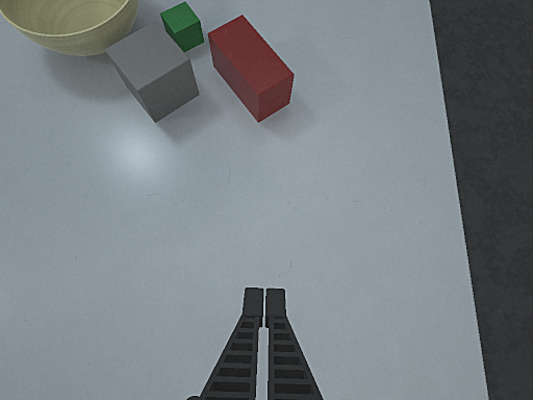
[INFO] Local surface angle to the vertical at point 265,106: 0°
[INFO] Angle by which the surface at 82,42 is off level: 79°
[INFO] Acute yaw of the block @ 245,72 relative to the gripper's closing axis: 53°
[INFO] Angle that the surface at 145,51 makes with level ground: 0°
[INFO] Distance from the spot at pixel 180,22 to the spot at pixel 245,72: 8cm
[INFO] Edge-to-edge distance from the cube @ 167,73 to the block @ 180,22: 1cm
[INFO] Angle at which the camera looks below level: 73°
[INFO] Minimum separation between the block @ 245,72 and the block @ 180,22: 3cm
